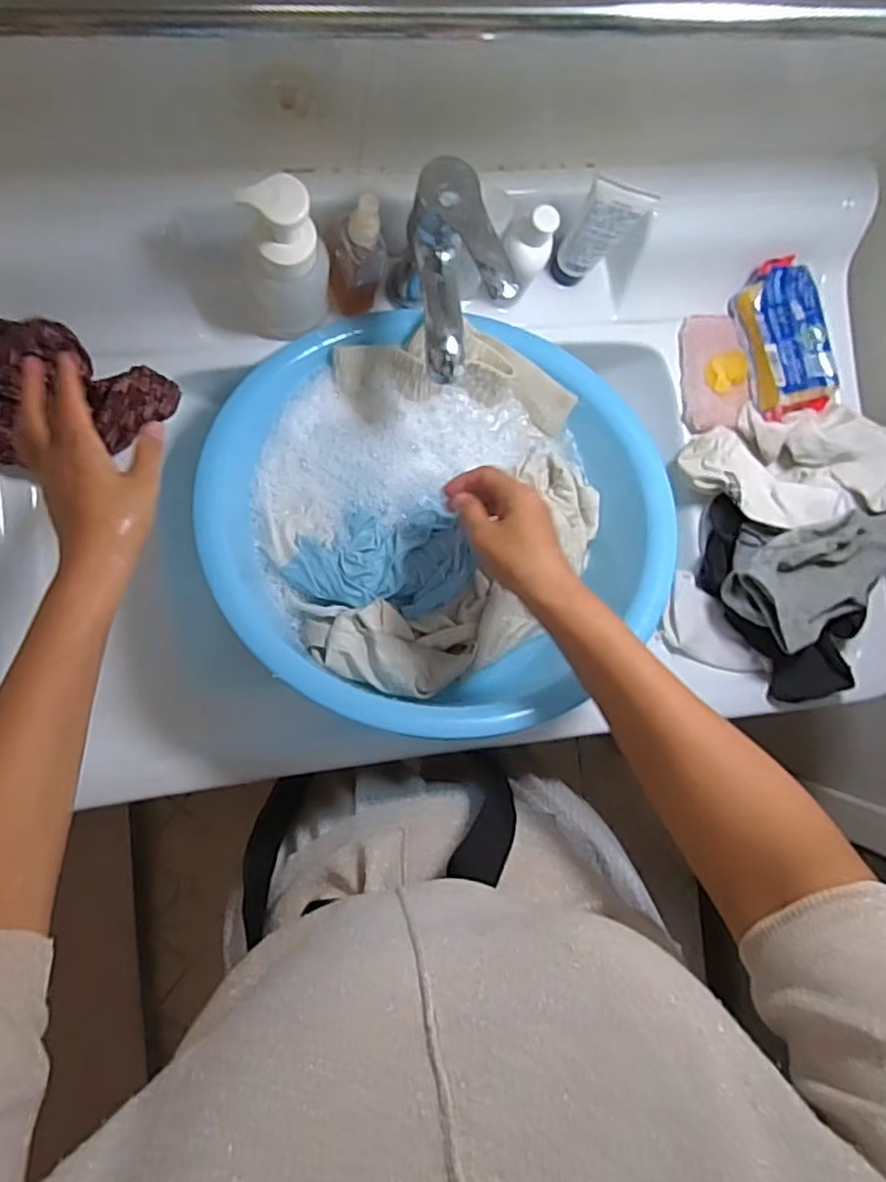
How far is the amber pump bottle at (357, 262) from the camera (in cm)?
52.7
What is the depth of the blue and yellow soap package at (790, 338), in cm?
62.4
